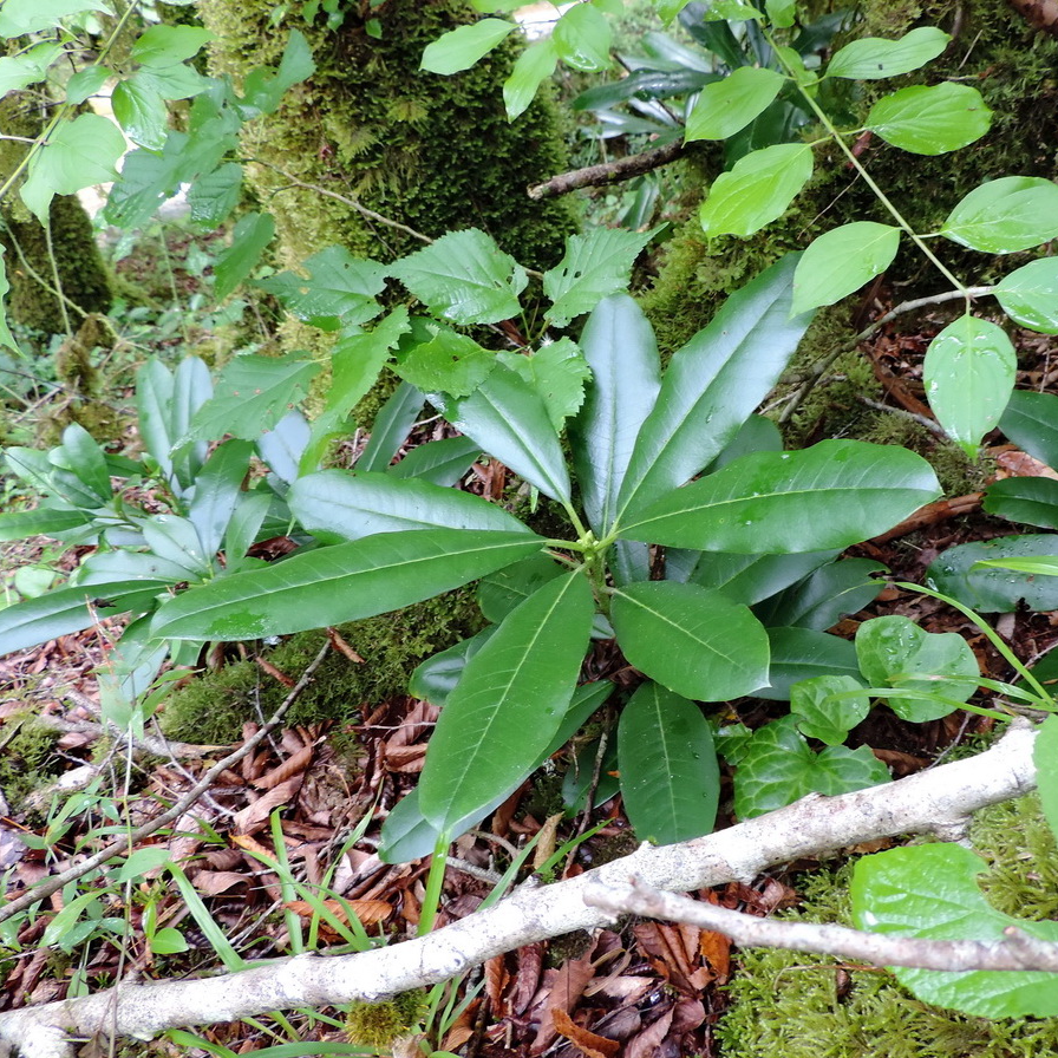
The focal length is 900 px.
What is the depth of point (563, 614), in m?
0.408
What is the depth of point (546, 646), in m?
0.390
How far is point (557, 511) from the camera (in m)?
0.576
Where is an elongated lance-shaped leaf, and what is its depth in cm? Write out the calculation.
Position in the image: (340, 583)
Edges: (155, 625), (542, 540)
Span in pixels = sqrt((542 - 155)^2 + (625 - 540)^2) = 396 px
Physical span ≈ 17.0 cm
Distance from the camera = focal length * physical span / span in pixels = 900 * 17.0 / 396 = 38.6 cm
